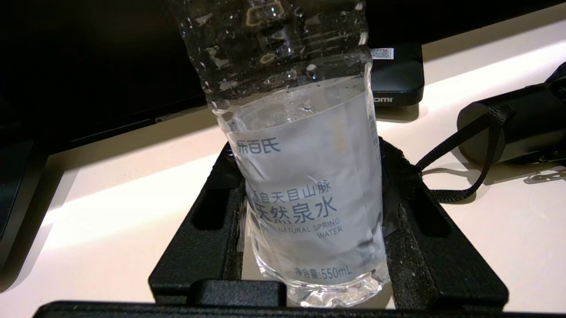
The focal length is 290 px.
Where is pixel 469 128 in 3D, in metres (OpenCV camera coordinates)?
(0.111, -0.018, 0.170)

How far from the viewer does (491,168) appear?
0.19m

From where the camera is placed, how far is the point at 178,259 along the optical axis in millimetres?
70

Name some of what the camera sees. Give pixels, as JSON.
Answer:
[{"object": "water bottle", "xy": [309, 189]}, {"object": "small dark box", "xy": [395, 75]}]

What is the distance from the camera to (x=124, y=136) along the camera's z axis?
27.4 cm

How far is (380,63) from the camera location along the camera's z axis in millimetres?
249

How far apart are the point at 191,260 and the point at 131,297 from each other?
0.12 meters

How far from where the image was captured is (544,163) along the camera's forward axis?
0.613ft

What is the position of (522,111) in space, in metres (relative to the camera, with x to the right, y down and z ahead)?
(0.137, -0.028, 0.163)

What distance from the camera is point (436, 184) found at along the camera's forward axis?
0.19 metres

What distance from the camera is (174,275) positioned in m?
0.07

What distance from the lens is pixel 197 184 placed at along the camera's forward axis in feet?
0.71
